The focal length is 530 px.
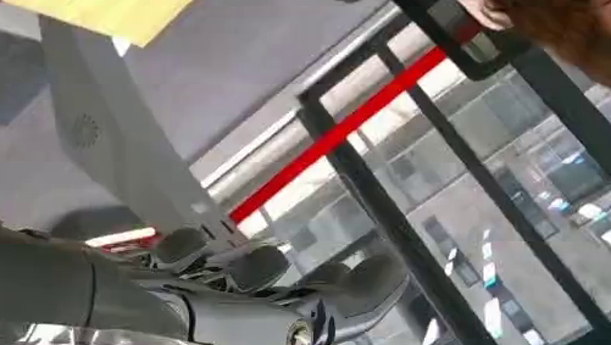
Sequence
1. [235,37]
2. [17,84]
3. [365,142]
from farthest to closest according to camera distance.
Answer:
[365,142]
[235,37]
[17,84]

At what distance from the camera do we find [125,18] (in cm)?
65.6

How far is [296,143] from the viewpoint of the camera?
155.25 inches

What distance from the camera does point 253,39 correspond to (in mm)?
2652

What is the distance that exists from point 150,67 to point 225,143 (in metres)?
1.32

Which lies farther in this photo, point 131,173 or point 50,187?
point 50,187

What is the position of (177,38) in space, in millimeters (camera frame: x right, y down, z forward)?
(-563, -587, 2231)

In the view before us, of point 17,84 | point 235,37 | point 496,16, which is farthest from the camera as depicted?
point 235,37

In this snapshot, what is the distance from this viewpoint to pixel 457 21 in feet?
4.04

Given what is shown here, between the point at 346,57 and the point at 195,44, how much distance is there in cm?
135.5

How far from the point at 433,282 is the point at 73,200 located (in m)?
2.16

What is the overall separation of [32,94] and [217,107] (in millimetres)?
1322

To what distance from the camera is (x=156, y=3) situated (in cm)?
67.2

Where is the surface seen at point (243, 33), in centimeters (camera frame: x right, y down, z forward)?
(-30.8, -68.1, 252.1)

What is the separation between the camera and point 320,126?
3.60m

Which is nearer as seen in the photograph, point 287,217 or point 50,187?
point 50,187

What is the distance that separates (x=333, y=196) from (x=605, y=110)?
1705 millimetres

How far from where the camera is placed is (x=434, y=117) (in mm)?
3425

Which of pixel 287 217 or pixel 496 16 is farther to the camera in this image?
pixel 287 217

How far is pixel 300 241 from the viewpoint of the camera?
12.659 ft

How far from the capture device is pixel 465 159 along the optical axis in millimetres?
3353

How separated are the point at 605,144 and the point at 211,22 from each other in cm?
211.4

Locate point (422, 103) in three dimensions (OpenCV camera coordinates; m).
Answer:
(0.747, -0.456, 3.471)
